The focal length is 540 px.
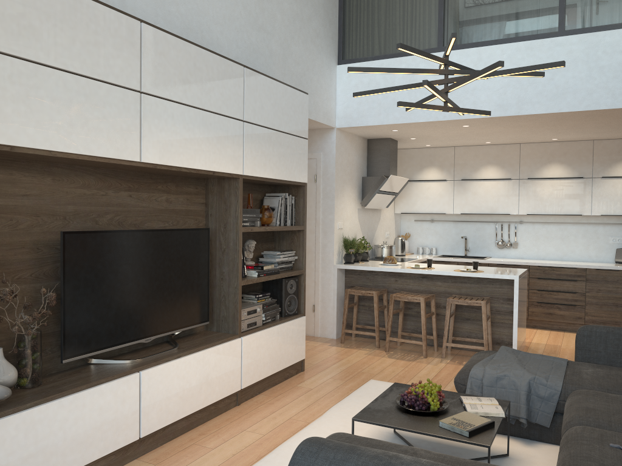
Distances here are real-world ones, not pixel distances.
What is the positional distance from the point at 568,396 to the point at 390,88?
83.9 inches

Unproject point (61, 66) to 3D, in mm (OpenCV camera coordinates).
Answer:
(-1183, -789, 2548)

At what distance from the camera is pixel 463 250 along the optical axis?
308 inches

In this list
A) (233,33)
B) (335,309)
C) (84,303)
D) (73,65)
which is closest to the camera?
(73,65)

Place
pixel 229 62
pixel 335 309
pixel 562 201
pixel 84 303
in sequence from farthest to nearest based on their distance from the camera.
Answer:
pixel 562 201 → pixel 335 309 → pixel 229 62 → pixel 84 303

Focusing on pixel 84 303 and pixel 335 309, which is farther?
pixel 335 309

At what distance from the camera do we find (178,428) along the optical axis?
11.1ft

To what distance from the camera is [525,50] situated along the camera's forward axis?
5146 mm

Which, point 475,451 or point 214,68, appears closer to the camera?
point 475,451

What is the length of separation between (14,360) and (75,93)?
54.3 inches

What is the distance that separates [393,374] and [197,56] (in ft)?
10.2

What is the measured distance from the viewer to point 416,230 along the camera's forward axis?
26.7 feet

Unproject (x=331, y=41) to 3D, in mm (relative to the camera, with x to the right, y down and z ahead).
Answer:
(224, -2107, 5921)

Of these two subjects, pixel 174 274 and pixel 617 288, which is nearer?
pixel 174 274

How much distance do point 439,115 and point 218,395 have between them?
11.7ft

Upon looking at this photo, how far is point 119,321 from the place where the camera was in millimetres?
3165

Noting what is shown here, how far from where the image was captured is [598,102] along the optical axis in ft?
16.0

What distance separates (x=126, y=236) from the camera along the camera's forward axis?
3190 mm

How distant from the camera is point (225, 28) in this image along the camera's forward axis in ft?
13.9

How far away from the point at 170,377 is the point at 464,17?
4.46 meters

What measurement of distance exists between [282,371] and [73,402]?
212 centimetres

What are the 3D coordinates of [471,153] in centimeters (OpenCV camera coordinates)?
(222, -110, 743)

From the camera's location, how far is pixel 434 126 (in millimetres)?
5901
